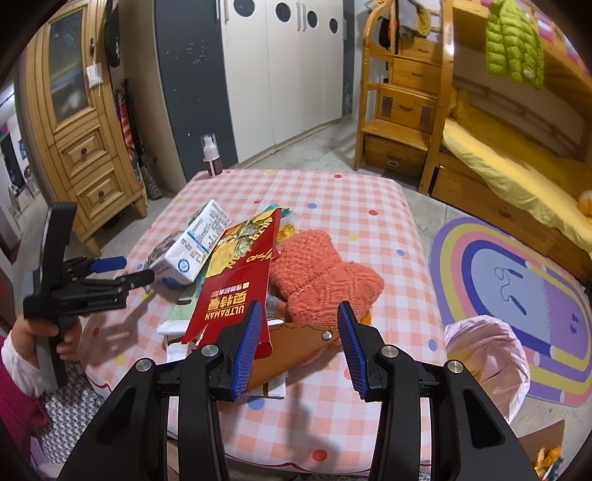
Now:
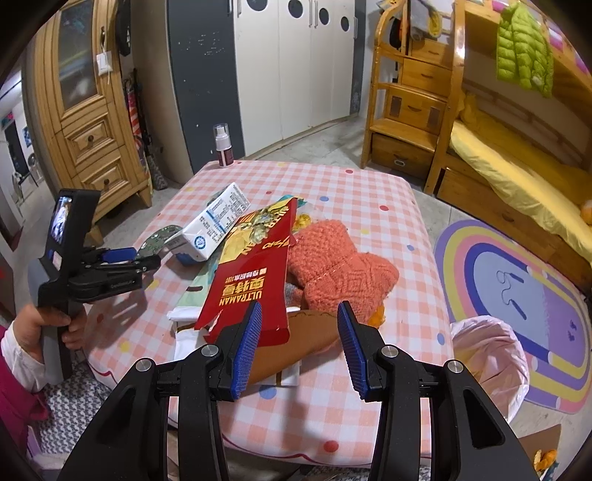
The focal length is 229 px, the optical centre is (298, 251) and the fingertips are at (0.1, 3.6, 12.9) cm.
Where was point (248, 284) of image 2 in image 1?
[231, 298]
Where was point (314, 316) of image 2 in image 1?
[296, 328]
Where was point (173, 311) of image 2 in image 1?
[163, 325]
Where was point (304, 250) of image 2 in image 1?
[287, 262]
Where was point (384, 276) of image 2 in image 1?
[368, 286]
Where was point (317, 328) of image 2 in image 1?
[300, 340]
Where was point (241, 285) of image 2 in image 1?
[225, 300]
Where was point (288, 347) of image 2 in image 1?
[272, 360]
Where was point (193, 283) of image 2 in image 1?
[183, 297]
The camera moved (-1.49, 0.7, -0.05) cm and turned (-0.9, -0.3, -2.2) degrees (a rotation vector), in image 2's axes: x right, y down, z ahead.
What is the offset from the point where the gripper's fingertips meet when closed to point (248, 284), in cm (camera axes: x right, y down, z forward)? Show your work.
Match in image 1: (231, 298)
Lens distortion: too large to triangulate
Depth ≈ 18.5 cm
Right of the camera ≈ -4.2 cm
Down from the camera ≈ 2.7 cm
From the fingertips = (right, down, depth) - fingertips = (-4.2, 2.7, 18.5) - (0.1, 3.6, 12.9) = (-4.3, -0.9, 5.6) cm
If I closed now, would that point be between the fingertips? no
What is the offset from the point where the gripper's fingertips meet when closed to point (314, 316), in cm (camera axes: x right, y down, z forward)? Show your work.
Match in image 1: (296, 328)
Lens distortion: small
Corrected for the turn = (296, 328) rotated by (0.9, 0.3, 2.2) degrees = (294, 324)
Parallax in x = 294 - 314 = -20 px
Pixels from centre = 294 - 298 = -4 px
Depth = (focal length * move right - pixels from centre * move ahead) / parallax = (229 * (-1.49) - (-4) * (-0.05)) / (-20) = (-341.21 - 0.2) / (-20) = -341.41 / (-20) = 17.1 cm
Right of the camera = (x - centre x) * depth / focal length = (314 - 298) * 17.1 / 229 = 1.2 cm
Down from the camera = (y - centre y) * depth / focal length = (316 - 251) * 17.1 / 229 = 4.9 cm
From the fingertips = (right, down, depth) - fingertips = (1.2, 4.9, 17.1) - (0.1, 3.6, 12.9) = (1.1, 1.3, 4.2) cm
If I closed now, would that point be between the fingertips? no
